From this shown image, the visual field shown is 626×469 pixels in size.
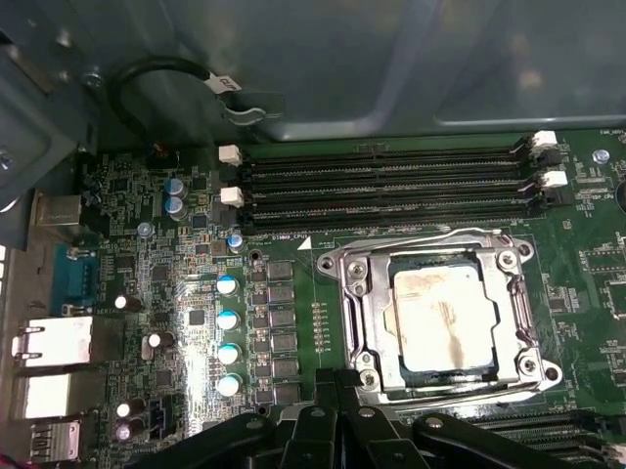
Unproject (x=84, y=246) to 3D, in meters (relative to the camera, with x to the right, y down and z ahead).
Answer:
(-0.101, 0.004, 0.172)

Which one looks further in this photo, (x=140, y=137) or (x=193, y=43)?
(x=140, y=137)

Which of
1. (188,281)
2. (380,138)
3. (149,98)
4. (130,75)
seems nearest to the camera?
(130,75)

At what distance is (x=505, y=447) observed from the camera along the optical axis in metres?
0.10

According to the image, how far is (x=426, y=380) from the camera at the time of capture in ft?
0.54

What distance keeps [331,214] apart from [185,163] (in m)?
0.07

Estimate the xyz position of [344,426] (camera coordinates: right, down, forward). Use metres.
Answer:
(0.010, 0.055, 0.113)

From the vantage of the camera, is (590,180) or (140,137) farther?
(590,180)

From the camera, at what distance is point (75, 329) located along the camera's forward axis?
13.8cm

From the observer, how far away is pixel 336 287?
17.5cm

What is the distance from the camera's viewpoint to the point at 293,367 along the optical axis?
159 mm

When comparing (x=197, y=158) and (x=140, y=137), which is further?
(x=197, y=158)

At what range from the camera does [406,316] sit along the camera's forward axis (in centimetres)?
16.6

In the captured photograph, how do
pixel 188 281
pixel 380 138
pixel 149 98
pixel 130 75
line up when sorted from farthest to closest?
pixel 380 138 → pixel 188 281 → pixel 149 98 → pixel 130 75

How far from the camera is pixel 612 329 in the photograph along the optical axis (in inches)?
6.91

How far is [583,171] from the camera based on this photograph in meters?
0.20

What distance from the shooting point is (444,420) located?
0.11 metres

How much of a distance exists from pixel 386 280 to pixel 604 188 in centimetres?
12.6

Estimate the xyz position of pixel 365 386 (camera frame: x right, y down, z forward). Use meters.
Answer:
(0.023, 0.061, 0.160)

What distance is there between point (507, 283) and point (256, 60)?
14.1 cm

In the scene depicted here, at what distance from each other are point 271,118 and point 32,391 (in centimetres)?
14.2

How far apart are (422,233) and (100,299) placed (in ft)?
0.48

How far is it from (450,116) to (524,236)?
68 mm
